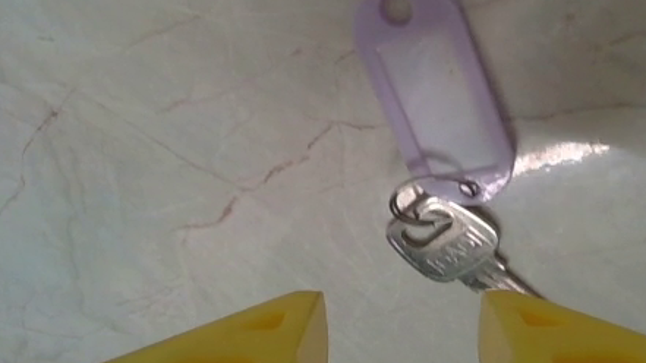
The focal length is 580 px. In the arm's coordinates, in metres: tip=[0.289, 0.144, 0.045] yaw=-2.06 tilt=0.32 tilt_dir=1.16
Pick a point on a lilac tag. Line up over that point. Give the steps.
Lilac tag: pixel (416, 49)
Going straight down, the gripper lands at: (451, 194)
Error right in the picture ~ -0.008 m
Error up in the picture ~ 0.033 m
Picture right, in the arm's axes = (cos(yaw), sin(yaw)) = (cos(-2.06), sin(-2.06)) = (-0.470, -0.883)
Picture up, in the arm's axes = (-sin(yaw), cos(yaw)) = (0.883, -0.470)
Move = error right * picture right + error up * picture up = -0.008 * (-0.470, -0.883) + 0.033 * (0.883, -0.470) = (0.033, -0.008) m
New position = tip + move = (0.289, 0.144) + (0.033, -0.008) = (0.322, 0.136) m
Distance to move = sqrt(0.033**2 + (-0.008)**2) = 0.034 m
Already lined up (within 0.02 m)? 0.034 >= 0.02, so no
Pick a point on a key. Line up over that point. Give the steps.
Key: pixel (454, 248)
Going straight down, the gripper lands at: (451, 194)
Error right in the picture ~ 0.001 m
Error up in the picture ~ -0.015 m
Picture right, in the arm's axes = (cos(yaw), sin(yaw)) = (cos(-2.06), sin(-2.06)) = (-0.470, -0.883)
Picture up, in the arm's axes = (-sin(yaw), cos(yaw)) = (0.883, -0.470)
Move = error right * picture right + error up * picture up = 0.001 * (-0.470, -0.883) + (-0.015) * (0.883, -0.470) = (-0.014, 0.006) m
New position = tip + move = (0.289, 0.144) + (-0.014, 0.006) = (0.275, 0.150) m
Distance to move = sqrt((-0.014)**2 + 0.006**2) = 0.015 m
Already lined up (within 0.02 m)? 0.015 < 0.02, so yes
